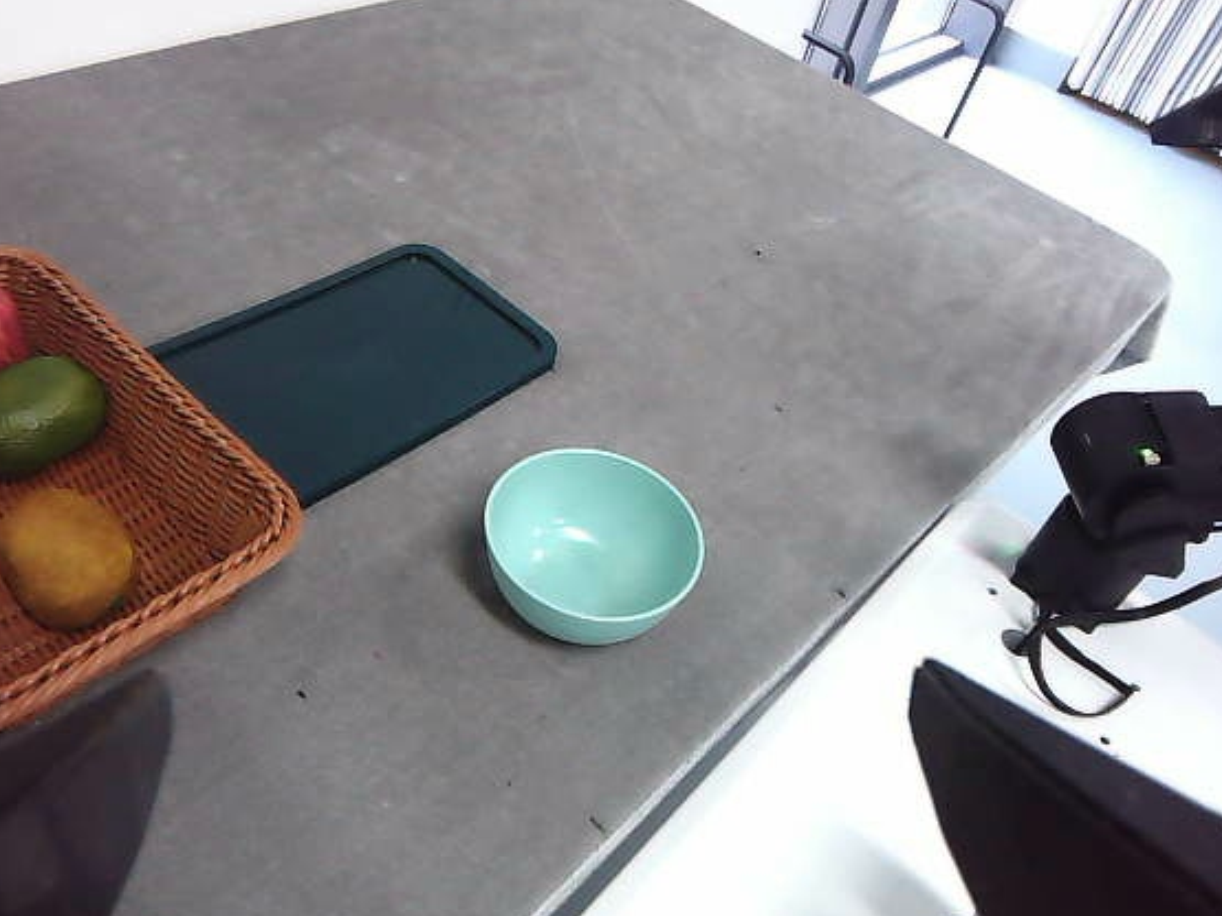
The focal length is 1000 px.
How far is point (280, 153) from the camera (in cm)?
84.6
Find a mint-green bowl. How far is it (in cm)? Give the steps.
Pixel: (595, 538)
Opposite edges: (489, 547), (703, 547)
Apparent size = 703 - 489 = 214 px
Physical size: about 12.0 cm
Depth = focal length * physical size / apparent size = 1000 * 12.0 / 214 = 56.1 cm
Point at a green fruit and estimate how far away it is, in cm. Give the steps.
Pixel: (36, 408)
Opposite edges: (0, 370), (46, 462)
Apparent size = sqrt((46 - 0)^2 + (462 - 370)^2) = 103 px
Physical size: about 5.5 cm
Depth = focal length * physical size / apparent size = 1000 * 5.5 / 103 = 53.4 cm
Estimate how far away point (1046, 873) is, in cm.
9.4
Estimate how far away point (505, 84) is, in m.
1.003
